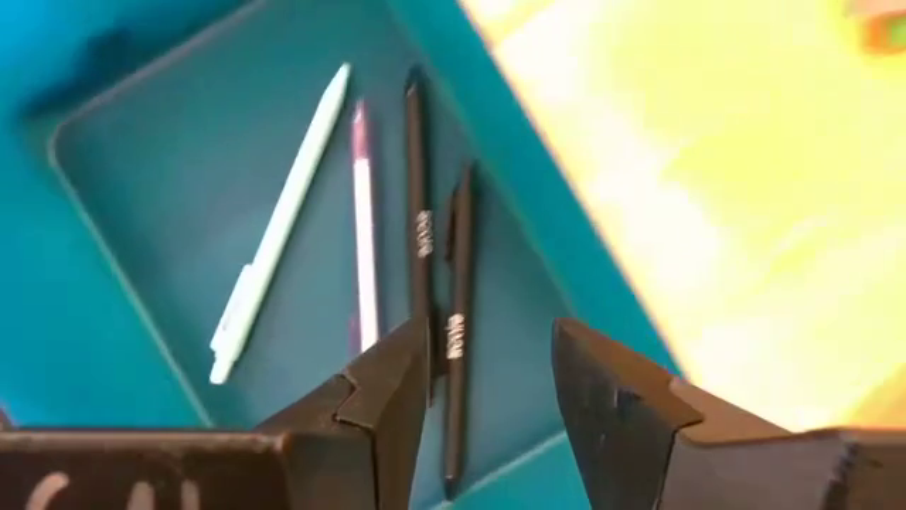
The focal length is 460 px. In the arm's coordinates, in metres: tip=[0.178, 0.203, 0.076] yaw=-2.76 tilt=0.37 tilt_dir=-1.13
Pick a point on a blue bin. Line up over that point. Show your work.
Blue bin: pixel (171, 213)
Going straight down, the gripper lands at: (485, 307)
Offset right in the picture: about -0.140 m
Offset up in the picture: about 0.043 m
Picture right, in the arm's axes = (cos(yaw), sin(yaw)) = (cos(-2.76), sin(-2.76)) = (-0.928, -0.372)
Picture up, in the arm's axes = (-sin(yaw), cos(yaw)) = (0.372, -0.928)
Move = offset right * picture right + offset up * picture up = -0.140 * (-0.928, -0.372) + 0.043 * (0.372, -0.928) = (0.146, 0.012) m
New position = tip + move = (0.178, 0.203) + (0.146, 0.012) = (0.324, 0.215) m
Length of the move = sqrt(0.146^2 + 0.012^2) = 0.146 m
Lined up to begin with (within 0.02 m)? 0.146 >= 0.02, so no
